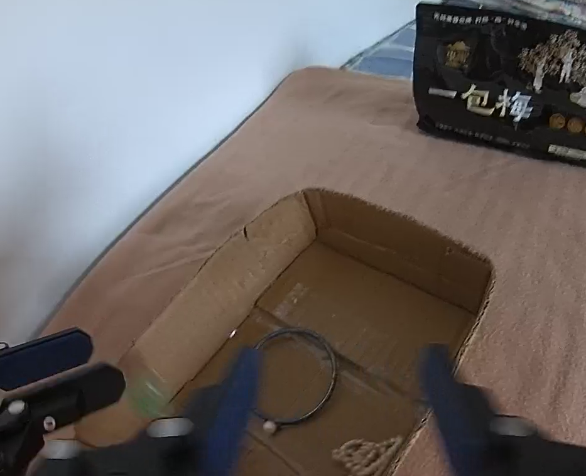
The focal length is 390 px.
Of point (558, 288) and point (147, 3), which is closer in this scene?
point (558, 288)

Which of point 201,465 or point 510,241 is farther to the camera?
point 510,241

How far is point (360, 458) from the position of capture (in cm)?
20.6

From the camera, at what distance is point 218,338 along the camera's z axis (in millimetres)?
289

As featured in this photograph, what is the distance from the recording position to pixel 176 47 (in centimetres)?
41.6

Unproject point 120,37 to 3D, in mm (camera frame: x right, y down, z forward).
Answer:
(-196, -219, 356)

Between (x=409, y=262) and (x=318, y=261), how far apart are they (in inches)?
3.09

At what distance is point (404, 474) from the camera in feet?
0.645

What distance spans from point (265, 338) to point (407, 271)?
0.117 m

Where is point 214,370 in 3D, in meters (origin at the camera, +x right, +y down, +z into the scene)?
(-0.061, 0.100, 0.278)

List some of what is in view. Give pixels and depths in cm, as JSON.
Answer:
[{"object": "blanket", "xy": [569, 275], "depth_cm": 25.2}]

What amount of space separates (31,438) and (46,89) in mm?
346

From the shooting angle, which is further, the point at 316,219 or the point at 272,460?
the point at 316,219

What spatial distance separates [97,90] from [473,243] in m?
0.407

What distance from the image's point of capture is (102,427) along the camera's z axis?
223mm

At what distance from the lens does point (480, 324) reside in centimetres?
24.9

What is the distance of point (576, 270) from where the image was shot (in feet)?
0.828

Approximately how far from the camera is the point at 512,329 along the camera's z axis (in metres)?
0.240
